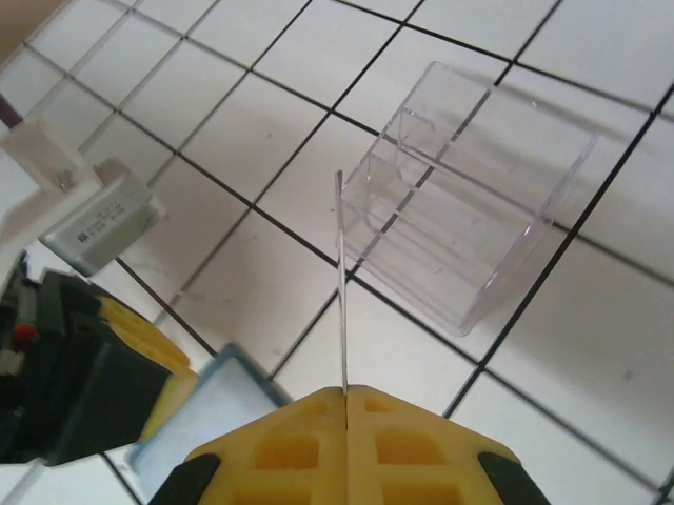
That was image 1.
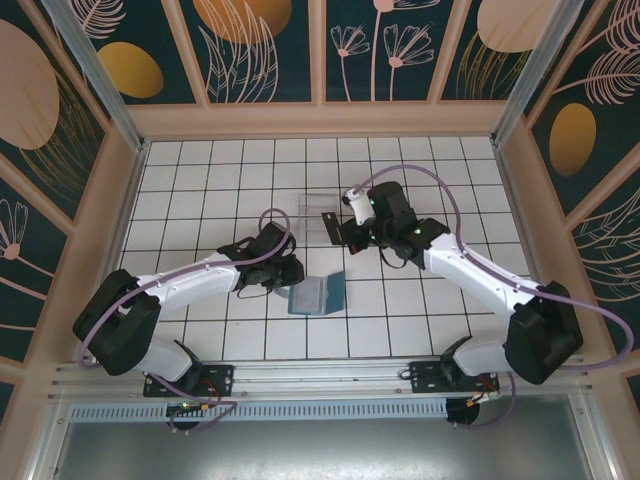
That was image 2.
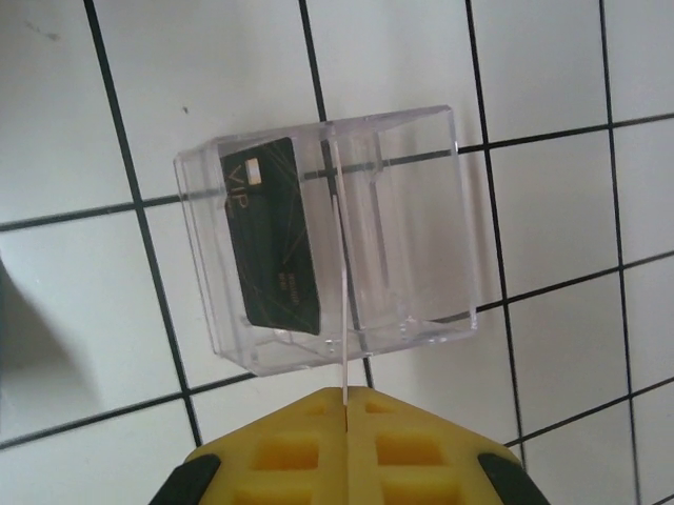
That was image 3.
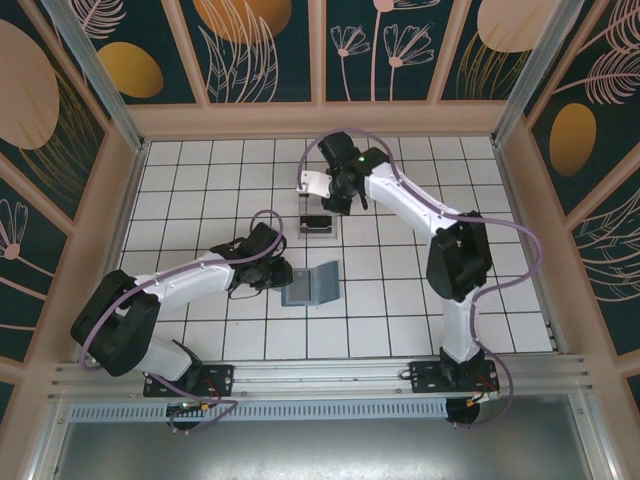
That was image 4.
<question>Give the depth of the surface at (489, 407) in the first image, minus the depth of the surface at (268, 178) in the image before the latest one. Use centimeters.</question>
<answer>5 centimeters</answer>
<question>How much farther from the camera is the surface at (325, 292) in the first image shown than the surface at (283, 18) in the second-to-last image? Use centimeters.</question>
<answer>7 centimeters</answer>
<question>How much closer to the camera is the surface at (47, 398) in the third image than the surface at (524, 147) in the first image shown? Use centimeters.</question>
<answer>8 centimeters</answer>
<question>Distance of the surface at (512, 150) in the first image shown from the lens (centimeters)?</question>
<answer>Around 28 centimeters</answer>
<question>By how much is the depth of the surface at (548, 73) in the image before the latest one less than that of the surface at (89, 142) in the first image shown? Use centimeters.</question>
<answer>14 centimeters</answer>
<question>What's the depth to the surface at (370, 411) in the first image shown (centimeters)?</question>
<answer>Around 8 centimeters</answer>
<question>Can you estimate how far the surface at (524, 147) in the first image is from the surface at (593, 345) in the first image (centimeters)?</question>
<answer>Around 13 centimeters</answer>
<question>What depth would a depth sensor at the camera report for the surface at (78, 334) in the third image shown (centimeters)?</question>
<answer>Around 20 centimeters</answer>
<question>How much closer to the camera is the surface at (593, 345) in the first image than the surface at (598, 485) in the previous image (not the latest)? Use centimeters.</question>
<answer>8 centimeters</answer>
